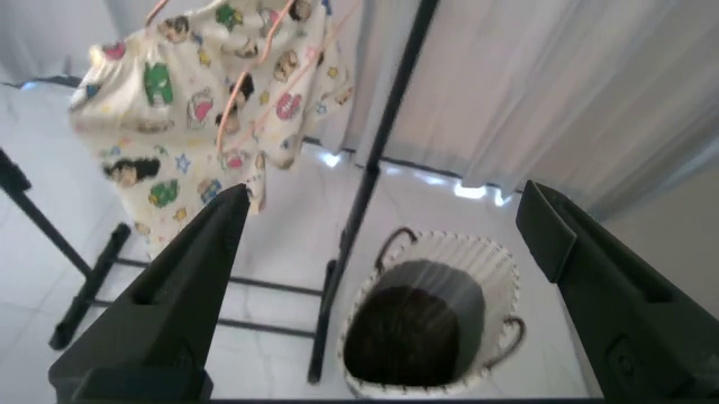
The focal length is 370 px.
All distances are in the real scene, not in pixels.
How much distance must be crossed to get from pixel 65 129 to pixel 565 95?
191.3cm

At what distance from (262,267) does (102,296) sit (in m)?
0.48

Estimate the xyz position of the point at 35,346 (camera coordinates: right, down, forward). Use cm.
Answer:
(-88.1, 39.6, 98.7)

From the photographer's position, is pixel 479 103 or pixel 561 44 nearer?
pixel 561 44

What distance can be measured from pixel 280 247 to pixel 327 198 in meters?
0.29

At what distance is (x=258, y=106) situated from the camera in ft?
1.92

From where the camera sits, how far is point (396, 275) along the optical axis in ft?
3.52

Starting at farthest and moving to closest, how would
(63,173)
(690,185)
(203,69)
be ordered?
(63,173) → (690,185) → (203,69)

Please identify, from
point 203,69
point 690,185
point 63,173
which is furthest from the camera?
point 63,173

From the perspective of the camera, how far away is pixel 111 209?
1275 millimetres

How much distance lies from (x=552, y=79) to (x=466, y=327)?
0.90 metres

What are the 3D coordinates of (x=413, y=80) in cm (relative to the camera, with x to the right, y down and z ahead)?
(21.3, -45.2, 134.6)

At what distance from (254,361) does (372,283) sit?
0.51 metres

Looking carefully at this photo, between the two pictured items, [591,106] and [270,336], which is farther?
[591,106]

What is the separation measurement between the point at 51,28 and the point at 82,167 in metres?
0.56

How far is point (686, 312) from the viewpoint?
104mm

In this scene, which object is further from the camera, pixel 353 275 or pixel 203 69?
pixel 353 275

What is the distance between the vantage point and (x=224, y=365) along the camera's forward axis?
3.488 ft

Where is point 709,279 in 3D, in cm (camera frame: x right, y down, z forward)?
(95.8, 21.1, 97.2)

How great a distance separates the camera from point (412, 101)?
1426mm

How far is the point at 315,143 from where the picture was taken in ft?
5.33

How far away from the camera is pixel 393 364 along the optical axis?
1145 mm

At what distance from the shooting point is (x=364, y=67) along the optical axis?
1.33 metres
